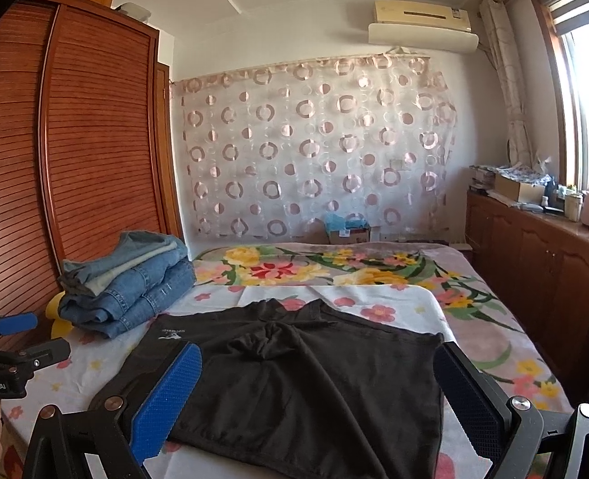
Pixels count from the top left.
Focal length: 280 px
estimated 3D distance, the bed seen at x=478, y=318 to point x=531, y=432:
0.9m
nearer item, point x=107, y=376 vs point x=341, y=166:
point x=107, y=376
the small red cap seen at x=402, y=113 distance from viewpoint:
small red cap not found
